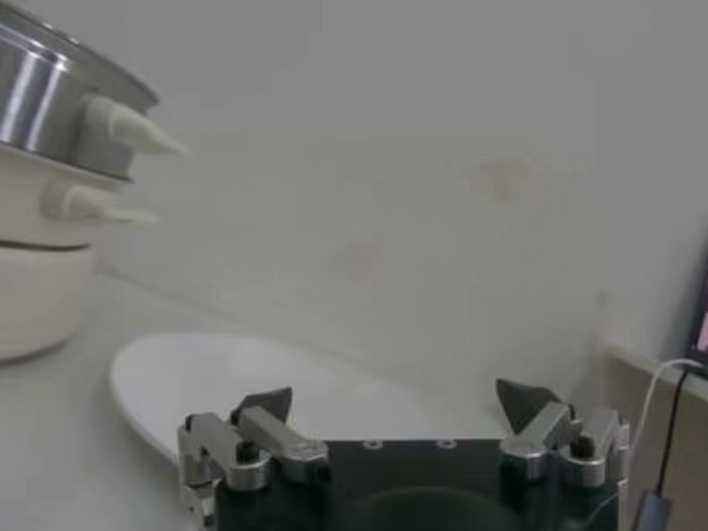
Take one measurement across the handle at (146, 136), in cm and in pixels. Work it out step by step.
Physical size: about 7.3 cm
Endpoints: (86, 106), (180, 153)
Size in the image = sqrt((180 - 86)^2 + (153 - 106)^2) = 105 px
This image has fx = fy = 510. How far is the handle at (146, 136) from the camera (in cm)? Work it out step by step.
Depth = focal length * physical size / size in the image = 510 * 7.3 / 105 = 35.5 cm
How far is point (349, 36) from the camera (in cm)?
70.0
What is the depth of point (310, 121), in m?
0.707
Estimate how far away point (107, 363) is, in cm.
42.5
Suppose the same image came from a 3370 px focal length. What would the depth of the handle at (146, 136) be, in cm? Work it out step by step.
Depth = focal length * physical size / size in the image = 3370 * 7.3 / 105 = 234.3 cm
